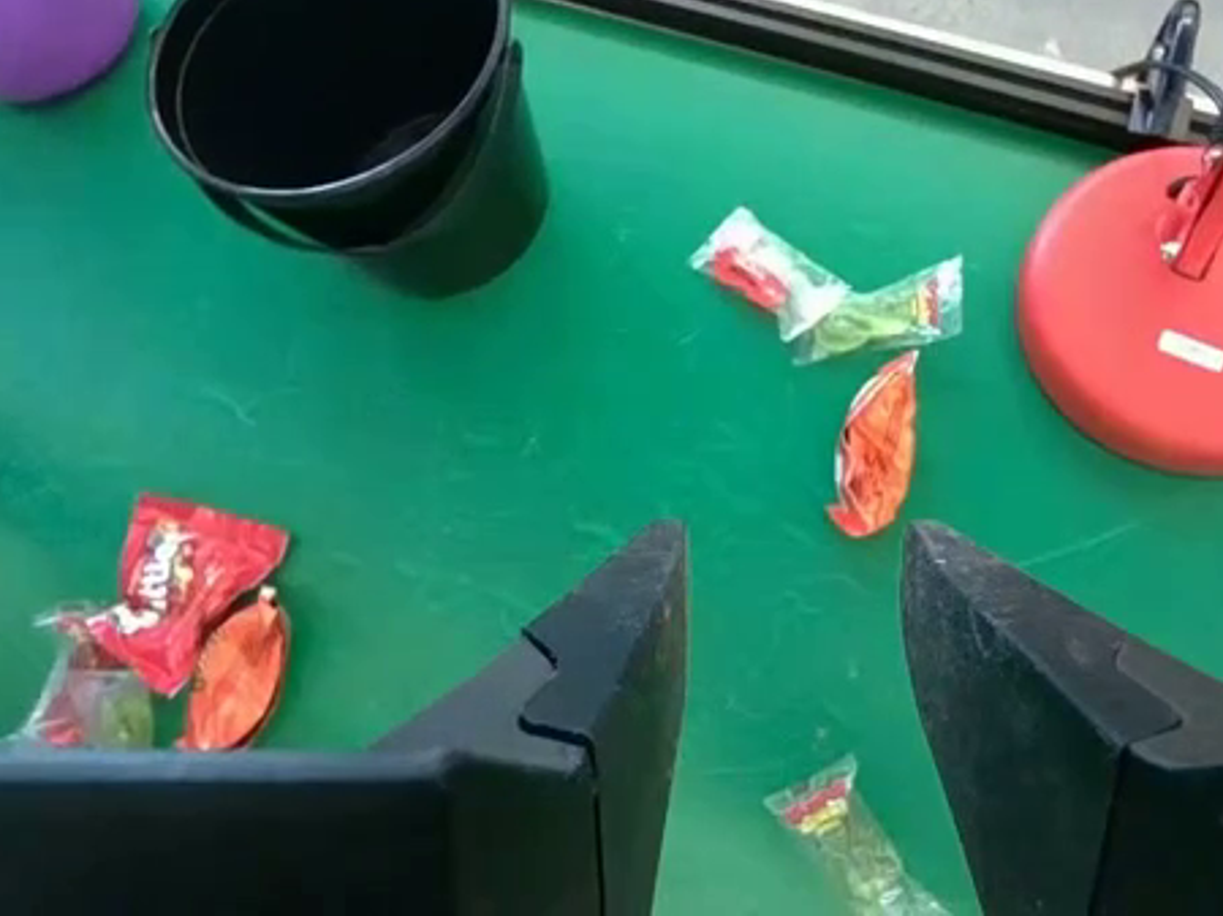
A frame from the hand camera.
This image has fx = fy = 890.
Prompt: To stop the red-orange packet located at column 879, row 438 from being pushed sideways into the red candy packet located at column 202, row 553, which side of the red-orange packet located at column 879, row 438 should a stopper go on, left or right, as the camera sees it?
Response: left

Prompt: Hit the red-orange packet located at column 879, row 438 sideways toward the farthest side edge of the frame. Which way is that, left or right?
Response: left

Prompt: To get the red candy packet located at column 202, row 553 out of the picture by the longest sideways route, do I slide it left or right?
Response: right

